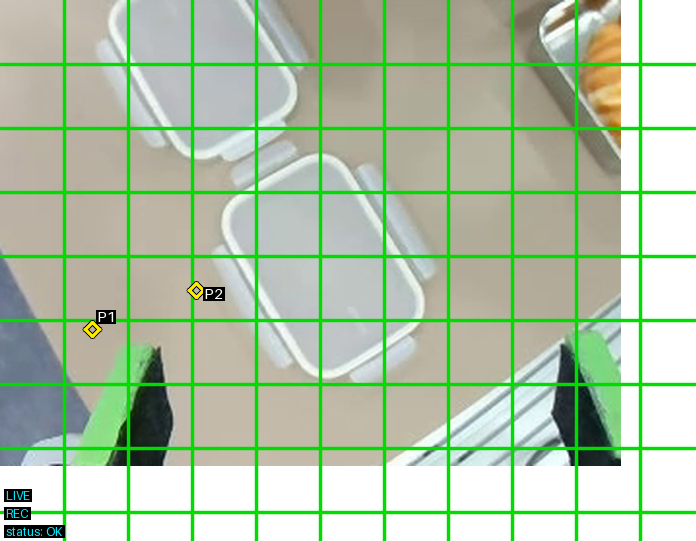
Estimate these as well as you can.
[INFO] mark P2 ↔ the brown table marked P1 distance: 0.104m
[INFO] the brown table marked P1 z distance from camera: 0.619m
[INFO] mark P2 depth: 0.630m
